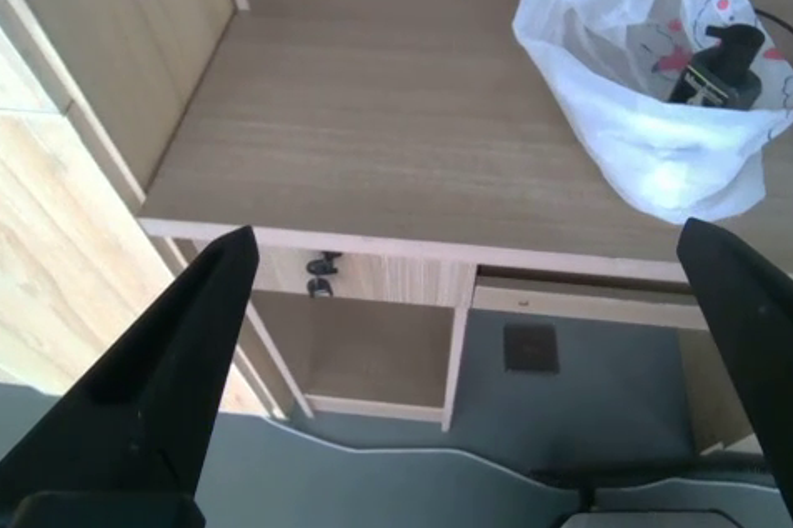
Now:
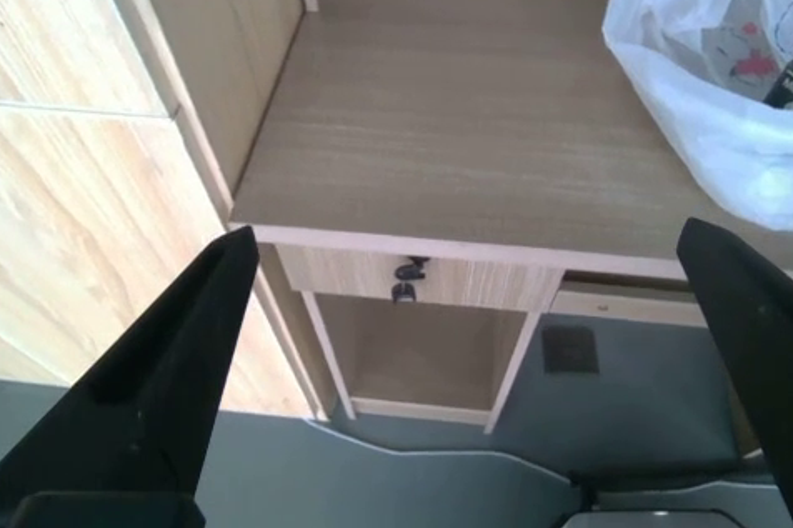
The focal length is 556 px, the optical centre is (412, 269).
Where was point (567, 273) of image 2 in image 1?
[480, 269]
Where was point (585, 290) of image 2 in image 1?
[505, 286]
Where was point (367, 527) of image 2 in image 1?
[321, 524]
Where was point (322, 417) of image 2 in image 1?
[279, 414]
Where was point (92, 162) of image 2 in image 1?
out of view
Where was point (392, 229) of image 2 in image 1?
[298, 223]
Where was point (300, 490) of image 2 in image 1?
[256, 487]
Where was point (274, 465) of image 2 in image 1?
[230, 463]
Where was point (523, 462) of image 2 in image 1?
[479, 459]
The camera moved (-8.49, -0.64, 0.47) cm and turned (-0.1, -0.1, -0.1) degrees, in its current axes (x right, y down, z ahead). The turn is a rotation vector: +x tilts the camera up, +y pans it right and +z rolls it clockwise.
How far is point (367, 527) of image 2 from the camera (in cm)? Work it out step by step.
Same point in image 1: (321, 524)
Lens distortion: small
Corrected for the turn = (321, 524) rotated by (0.1, 0.1, 0.1) degrees = (322, 523)
Parallax in x = 322 - 367 = -45 px
Pixels from centre = 322 - 412 = -90 px
Depth = (focal length * move right - pixels from centre * move ahead) / parallax = (556 * (-8.49) - (-90) * 0.47) / (-45) = (-4720.44 - (-42.3)) / (-45) = -4678.14 / (-45) = 104.0 cm
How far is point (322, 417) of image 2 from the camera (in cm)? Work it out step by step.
Same point in image 1: (279, 414)
Lens distortion: small
Corrected for the turn = (279, 414) rotated by (0.1, 0.1, 0.1) degrees = (280, 413)
Parallax in x = 280 - 322 = -42 px
Pixels from centre = 280 - 412 = -132 px
Depth = (focal length * move right - pixels from centre * move ahead) / parallax = (556 * (-8.49) - (-132) * 0.47) / (-42) = (-4720.44 - (-62.04)) / (-42) = -4658.4 / (-42) = 110.9 cm
